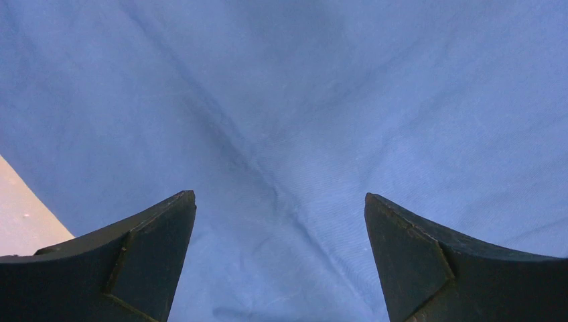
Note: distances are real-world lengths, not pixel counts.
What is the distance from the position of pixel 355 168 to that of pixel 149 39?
0.681 feet

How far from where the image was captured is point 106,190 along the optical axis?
312 mm

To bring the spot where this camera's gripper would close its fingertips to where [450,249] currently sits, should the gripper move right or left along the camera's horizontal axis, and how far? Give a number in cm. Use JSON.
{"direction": "right", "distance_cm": 4.6}

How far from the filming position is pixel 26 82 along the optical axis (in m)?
0.283

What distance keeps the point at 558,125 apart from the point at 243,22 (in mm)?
247

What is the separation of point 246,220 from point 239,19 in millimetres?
182

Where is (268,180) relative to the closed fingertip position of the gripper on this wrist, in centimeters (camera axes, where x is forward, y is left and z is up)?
(12.1, 1.1, 0.1)

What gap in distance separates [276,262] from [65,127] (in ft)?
0.845

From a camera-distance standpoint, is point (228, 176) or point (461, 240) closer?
point (461, 240)

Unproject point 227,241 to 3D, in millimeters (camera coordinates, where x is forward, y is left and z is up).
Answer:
(306, 59, -82)

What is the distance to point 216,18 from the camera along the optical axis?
0.748 feet

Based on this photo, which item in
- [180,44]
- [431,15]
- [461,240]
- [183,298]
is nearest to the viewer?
[461,240]

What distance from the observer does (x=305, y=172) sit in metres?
0.261

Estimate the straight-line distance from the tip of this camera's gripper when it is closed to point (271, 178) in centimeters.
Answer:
12.0

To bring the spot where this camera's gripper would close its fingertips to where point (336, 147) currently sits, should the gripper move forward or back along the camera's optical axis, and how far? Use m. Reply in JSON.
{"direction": "forward", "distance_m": 0.098}

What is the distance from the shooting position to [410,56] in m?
0.212

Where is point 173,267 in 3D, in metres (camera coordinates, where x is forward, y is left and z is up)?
(0.120, 0.046, -0.044)

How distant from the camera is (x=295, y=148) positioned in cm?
25.4

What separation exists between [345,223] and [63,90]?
301mm

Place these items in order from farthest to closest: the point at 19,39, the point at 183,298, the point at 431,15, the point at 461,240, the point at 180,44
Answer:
the point at 183,298 → the point at 19,39 → the point at 180,44 → the point at 431,15 → the point at 461,240

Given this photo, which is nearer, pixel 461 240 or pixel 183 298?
pixel 461 240

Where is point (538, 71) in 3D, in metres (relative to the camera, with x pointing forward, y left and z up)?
(0.200, -0.178, 0.064)

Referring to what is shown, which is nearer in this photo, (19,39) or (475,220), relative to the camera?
(475,220)

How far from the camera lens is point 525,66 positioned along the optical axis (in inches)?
7.92

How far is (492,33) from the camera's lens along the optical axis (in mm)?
198

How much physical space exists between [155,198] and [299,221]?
0.152 metres

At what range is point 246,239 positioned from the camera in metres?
0.300
